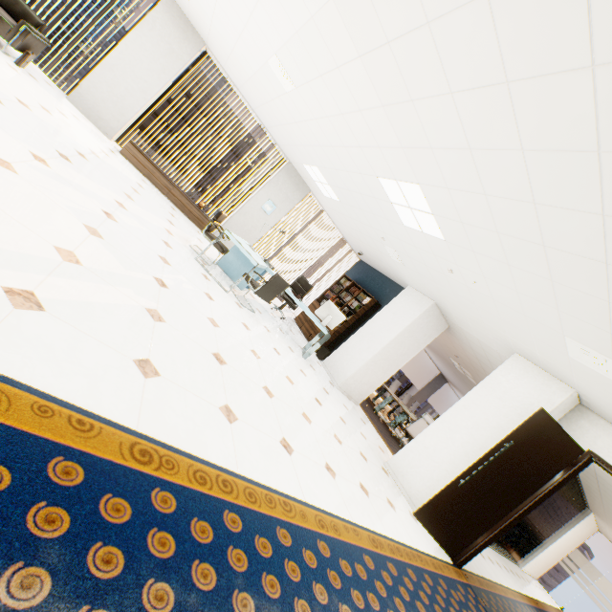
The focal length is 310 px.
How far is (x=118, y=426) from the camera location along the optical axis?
151cm

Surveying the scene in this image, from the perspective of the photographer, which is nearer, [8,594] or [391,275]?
[8,594]

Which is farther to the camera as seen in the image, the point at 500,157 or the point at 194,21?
the point at 194,21

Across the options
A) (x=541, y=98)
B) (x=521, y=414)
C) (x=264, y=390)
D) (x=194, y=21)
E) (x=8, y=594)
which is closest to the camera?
(x=8, y=594)

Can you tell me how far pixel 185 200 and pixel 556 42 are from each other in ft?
24.1

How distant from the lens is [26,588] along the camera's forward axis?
864 millimetres

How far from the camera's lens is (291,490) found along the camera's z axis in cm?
237

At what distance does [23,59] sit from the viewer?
5.05 m

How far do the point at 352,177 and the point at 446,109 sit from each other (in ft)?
9.78

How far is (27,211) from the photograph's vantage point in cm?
224

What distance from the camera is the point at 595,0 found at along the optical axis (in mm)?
1394

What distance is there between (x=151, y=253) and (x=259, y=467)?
2777mm

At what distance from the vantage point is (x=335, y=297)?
9.31m

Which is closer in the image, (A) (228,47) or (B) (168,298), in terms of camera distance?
(B) (168,298)

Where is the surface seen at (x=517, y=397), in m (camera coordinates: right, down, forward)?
(3.36, 1.45, 4.86)

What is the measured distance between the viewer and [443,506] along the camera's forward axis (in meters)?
4.49

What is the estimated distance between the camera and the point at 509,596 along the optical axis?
575 centimetres

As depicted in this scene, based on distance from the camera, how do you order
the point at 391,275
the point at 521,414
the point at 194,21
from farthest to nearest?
1. the point at 391,275
2. the point at 194,21
3. the point at 521,414

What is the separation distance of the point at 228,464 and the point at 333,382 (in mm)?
5472

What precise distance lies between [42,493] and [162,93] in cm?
866

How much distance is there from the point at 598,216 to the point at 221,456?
3.08 metres

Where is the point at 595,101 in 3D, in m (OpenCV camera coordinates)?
(1.59, -1.12, 1.68)

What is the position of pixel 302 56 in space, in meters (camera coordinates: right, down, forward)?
(-0.04, -3.11, 3.82)
